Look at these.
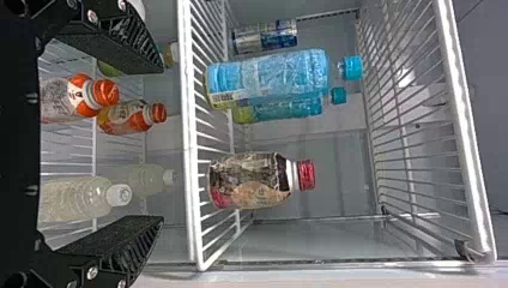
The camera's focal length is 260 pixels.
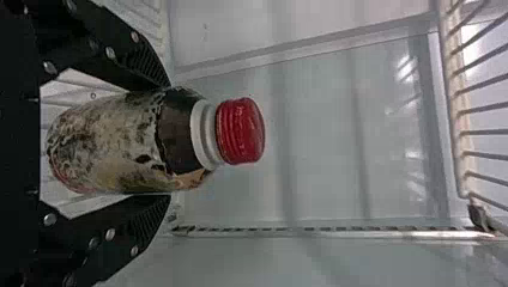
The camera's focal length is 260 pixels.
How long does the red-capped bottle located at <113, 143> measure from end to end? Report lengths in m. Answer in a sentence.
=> End to end, the red-capped bottle located at <113, 143> spans about 0.136 meters.
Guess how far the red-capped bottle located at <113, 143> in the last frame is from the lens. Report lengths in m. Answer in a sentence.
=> The red-capped bottle located at <113, 143> in the last frame has a depth from the camera of 0.141 meters.
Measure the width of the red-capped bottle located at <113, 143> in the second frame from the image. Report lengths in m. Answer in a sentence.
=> To grasp the red-capped bottle located at <113, 143> in the second frame, the gripper must open about 0.060 meters.
